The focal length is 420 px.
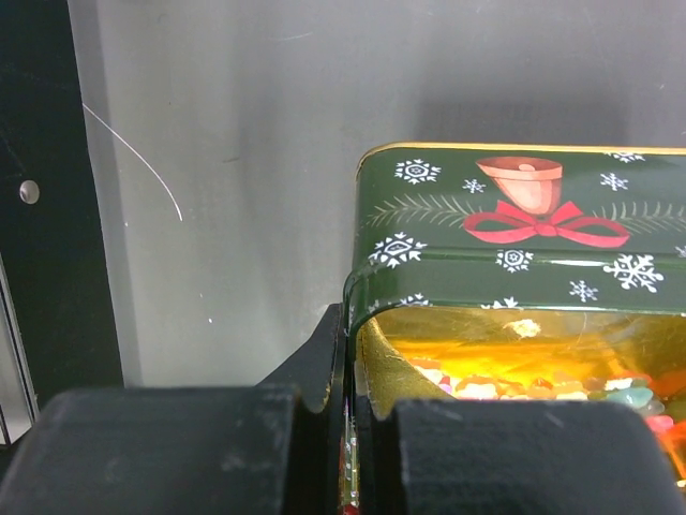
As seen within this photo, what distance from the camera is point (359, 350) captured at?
97mm

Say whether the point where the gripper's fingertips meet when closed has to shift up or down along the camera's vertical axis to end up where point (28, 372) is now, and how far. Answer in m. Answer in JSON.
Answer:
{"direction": "down", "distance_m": 0.021}

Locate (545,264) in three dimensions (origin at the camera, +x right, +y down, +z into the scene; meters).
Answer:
(0.045, 0.001, 0.095)

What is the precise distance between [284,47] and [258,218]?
7.8cm

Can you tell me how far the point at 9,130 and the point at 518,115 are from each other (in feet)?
0.65

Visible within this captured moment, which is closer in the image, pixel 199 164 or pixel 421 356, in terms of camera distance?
pixel 421 356

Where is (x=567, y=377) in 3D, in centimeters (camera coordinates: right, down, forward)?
(9.3, 5.0, 17.6)

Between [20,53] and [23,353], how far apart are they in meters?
0.10

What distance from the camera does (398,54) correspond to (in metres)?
0.18

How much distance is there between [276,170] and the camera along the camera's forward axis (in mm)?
199

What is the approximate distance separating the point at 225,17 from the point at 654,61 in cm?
19.2

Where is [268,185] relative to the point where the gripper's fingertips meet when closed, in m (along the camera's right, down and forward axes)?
(-0.039, -0.054, 0.052)

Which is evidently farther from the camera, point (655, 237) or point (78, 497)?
point (655, 237)

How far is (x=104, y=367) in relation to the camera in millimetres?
191

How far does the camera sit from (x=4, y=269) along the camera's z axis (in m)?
0.13

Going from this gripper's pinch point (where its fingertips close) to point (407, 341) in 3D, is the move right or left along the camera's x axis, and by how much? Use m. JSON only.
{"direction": "right", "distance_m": 0.023}

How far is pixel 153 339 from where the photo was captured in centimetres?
22.7

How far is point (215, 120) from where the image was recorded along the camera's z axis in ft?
0.63

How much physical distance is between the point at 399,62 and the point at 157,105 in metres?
0.11

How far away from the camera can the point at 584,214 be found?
0.341ft

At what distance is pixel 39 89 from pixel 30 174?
2.9cm

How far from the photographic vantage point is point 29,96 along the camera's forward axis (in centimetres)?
13.8

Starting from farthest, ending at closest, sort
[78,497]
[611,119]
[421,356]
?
1. [611,119]
2. [421,356]
3. [78,497]

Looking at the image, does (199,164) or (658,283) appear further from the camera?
(199,164)

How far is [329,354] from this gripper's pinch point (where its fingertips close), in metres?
0.06

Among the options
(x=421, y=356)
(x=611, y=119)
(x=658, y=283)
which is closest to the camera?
(x=658, y=283)

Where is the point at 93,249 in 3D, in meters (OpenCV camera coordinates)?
(-0.108, -0.004, 0.177)
